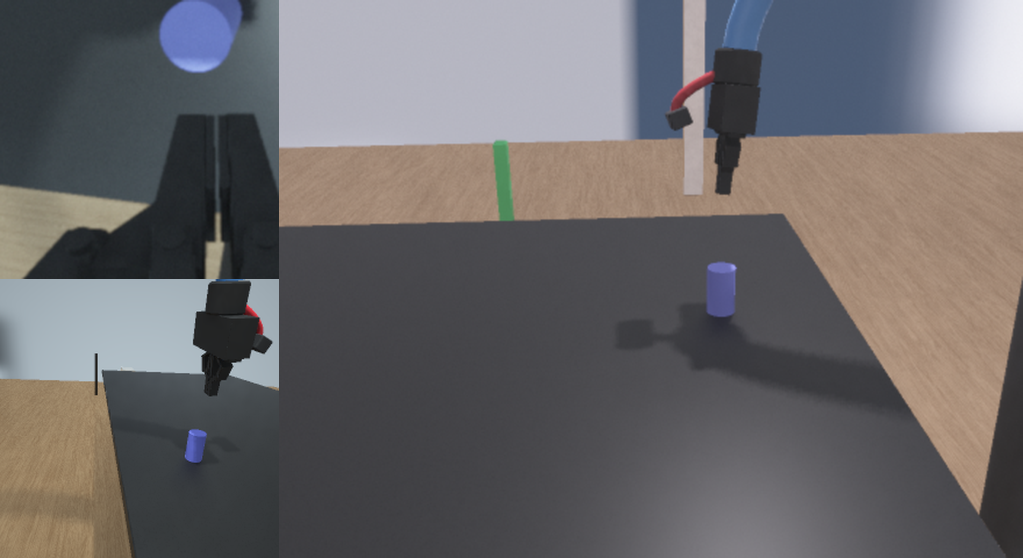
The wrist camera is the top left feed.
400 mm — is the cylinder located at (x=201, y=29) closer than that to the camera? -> yes
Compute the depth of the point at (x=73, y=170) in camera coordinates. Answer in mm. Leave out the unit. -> 347
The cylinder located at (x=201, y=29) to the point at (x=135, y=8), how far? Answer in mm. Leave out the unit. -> 88
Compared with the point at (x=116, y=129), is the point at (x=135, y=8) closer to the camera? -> yes
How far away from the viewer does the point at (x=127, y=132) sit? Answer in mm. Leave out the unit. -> 308
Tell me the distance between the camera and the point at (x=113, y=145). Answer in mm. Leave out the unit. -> 319
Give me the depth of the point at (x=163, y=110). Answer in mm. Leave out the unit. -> 286
